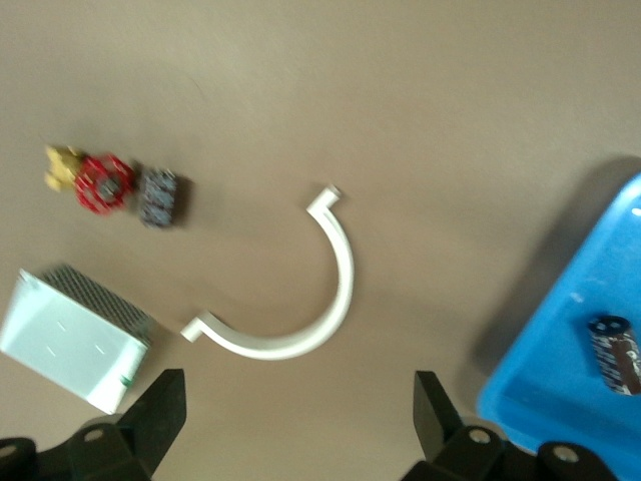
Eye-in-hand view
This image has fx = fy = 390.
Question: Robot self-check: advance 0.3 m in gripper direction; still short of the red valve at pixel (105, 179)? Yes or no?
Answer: no

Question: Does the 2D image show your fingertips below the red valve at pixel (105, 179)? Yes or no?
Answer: yes

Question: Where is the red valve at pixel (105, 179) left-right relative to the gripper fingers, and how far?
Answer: 0.171 m left

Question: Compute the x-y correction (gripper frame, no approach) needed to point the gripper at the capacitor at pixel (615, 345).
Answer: 0.248 m right, 0.033 m down

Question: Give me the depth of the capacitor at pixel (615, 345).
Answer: 0.313 m

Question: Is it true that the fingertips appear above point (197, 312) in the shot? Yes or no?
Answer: no

